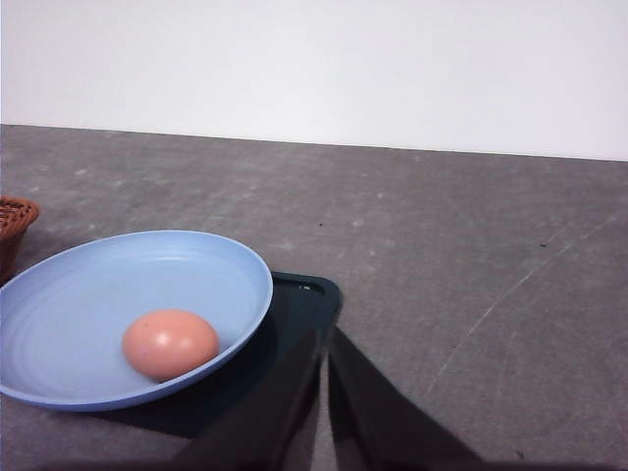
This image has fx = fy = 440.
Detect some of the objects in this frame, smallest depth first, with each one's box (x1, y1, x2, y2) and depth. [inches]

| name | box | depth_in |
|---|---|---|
| pink egg | [123, 309, 219, 382] | 10.4 |
| light blue plate | [0, 231, 273, 411] | 12.9 |
| black tray | [89, 272, 341, 439] | 14.0 |
| brown wicker basket | [0, 196, 39, 285] | 14.4 |

